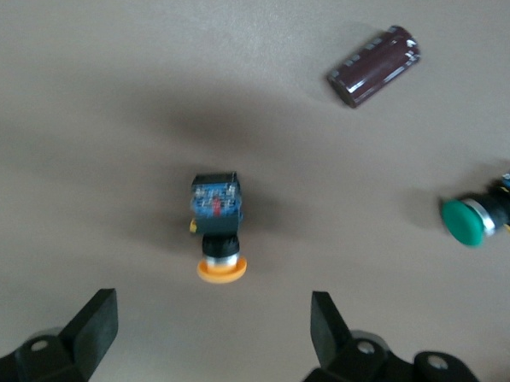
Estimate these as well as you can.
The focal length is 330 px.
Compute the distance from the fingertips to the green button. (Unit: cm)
20.3 cm
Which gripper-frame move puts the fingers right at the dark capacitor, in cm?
10.9 cm to the right, then 13.3 cm up, then 6.0 cm forward
